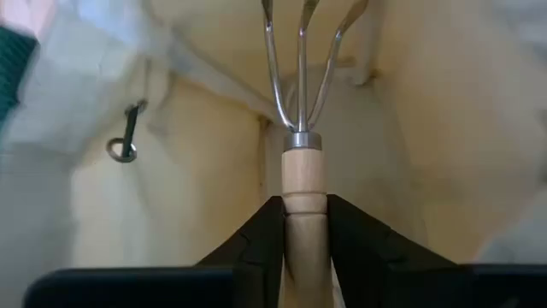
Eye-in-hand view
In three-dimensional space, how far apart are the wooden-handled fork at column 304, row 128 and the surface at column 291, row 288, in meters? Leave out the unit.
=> 0.06
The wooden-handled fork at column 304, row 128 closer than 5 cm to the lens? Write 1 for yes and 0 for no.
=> 0
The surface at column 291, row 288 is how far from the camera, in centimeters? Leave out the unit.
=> 9
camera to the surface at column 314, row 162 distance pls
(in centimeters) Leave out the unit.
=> 10
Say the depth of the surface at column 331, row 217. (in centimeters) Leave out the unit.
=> 9
